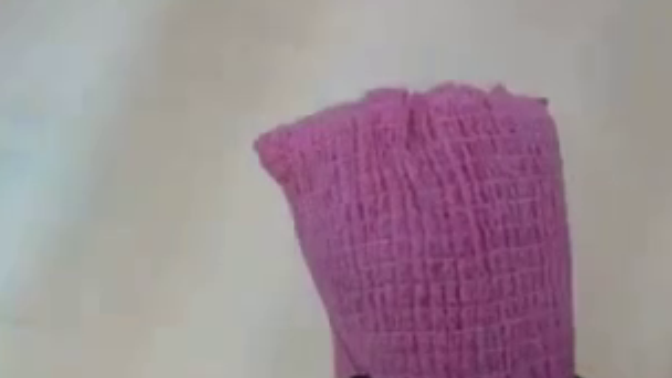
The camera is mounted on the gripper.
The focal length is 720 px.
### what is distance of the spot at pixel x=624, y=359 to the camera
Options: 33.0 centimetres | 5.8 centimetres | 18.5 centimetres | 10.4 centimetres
18.5 centimetres

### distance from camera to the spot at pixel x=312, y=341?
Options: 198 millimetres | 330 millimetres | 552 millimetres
198 millimetres

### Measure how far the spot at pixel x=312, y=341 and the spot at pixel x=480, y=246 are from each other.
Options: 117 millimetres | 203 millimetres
117 millimetres

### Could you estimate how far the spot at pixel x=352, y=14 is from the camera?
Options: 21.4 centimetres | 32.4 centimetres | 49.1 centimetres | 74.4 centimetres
21.4 centimetres

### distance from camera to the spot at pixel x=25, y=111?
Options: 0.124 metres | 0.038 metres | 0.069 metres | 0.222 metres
0.222 metres

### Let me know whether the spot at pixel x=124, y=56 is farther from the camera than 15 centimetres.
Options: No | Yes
Yes

